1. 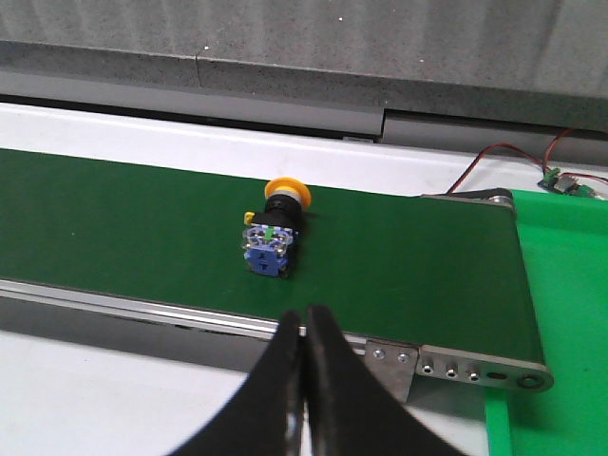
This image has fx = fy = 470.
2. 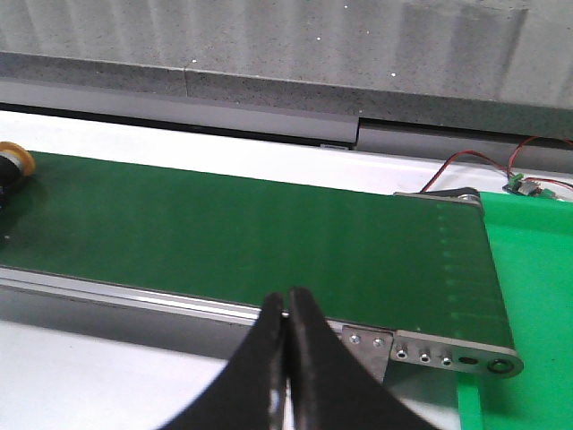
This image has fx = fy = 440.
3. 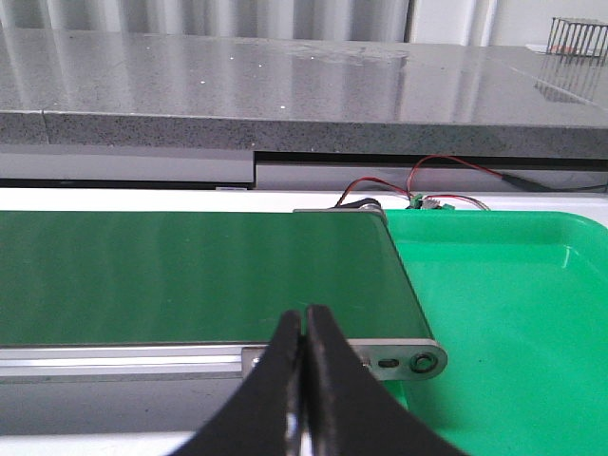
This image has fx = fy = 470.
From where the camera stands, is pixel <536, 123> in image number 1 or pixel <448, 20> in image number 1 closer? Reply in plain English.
Comparing pixel <536, 123> in image number 1 and pixel <448, 20> in image number 1, the smaller distance from the camera belongs to pixel <536, 123> in image number 1.
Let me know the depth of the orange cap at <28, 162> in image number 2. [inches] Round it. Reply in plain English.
The depth of the orange cap at <28, 162> in image number 2 is 16 inches.
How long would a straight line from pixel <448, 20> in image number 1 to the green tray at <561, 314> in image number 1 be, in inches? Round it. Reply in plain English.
The distance of pixel <448, 20> in image number 1 from the green tray at <561, 314> in image number 1 is about 17 inches.
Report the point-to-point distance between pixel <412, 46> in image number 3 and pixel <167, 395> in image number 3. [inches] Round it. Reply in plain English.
Pixel <167, 395> in image number 3 lies at a distance from pixel <412, 46> in image number 3 of about 37 inches.
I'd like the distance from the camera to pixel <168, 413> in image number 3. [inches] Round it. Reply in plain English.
The depth of pixel <168, 413> in image number 3 is 11 inches.
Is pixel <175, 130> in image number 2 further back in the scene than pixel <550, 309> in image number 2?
Yes.
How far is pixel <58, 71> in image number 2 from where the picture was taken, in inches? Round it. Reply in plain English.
In camera coordinates, pixel <58, 71> in image number 2 has a depth of 23 inches.
